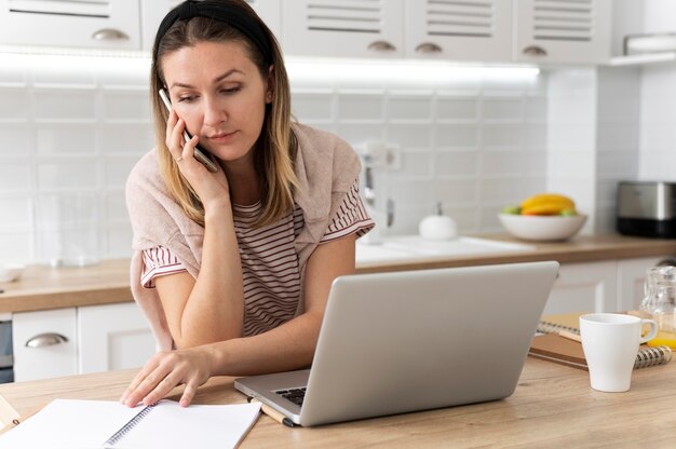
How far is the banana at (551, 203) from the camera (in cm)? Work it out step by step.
Edges: (519, 206), (575, 203)
Physical size ≈ 20.4 cm
Size in pixels = √((575 - 519)² + (206 - 203)²) = 56 px
Focal length ≈ 900 px
Depth = focal length · physical size / size in pixels = 900 · 20.4 / 56 = 327.9 cm
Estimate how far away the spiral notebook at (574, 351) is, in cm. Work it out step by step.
Edges: (535, 335), (667, 363)
Physical size ≈ 23.0 cm
Size in pixels = √((667 - 535)² + (363 - 335)²) = 135 px
Depth = focal length · physical size / size in pixels = 900 · 23.0 / 135 = 153.3 cm
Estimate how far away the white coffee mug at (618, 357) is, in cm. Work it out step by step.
Edges: (616, 313), (616, 392)
Physical size ≈ 11.7 cm
Size in pixels = 392 - 313 = 79 px
Depth = focal length · physical size / size in pixels = 900 · 11.7 / 79 = 133.3 cm
